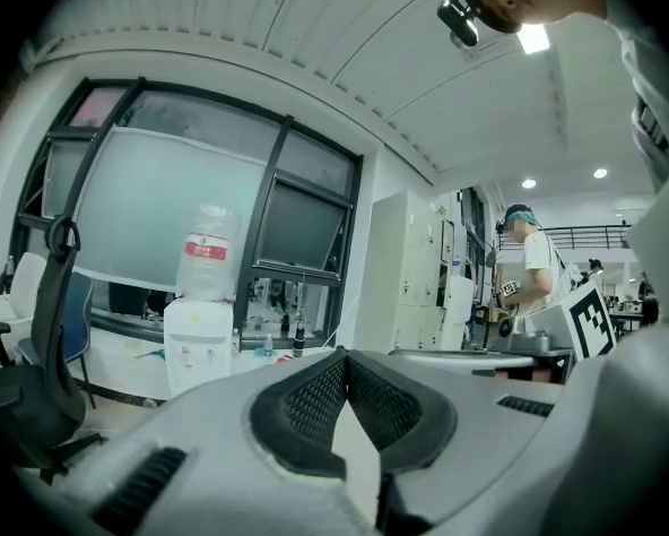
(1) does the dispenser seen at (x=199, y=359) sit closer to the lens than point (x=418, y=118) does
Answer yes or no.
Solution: yes
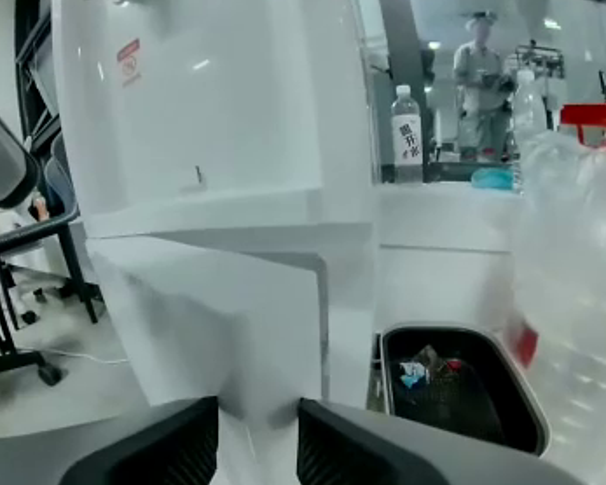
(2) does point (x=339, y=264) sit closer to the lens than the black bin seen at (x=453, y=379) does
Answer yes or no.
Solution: yes
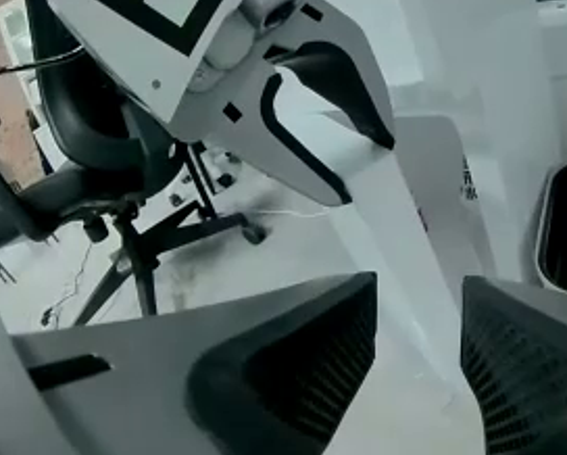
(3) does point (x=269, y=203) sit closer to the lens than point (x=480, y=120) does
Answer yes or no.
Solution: no
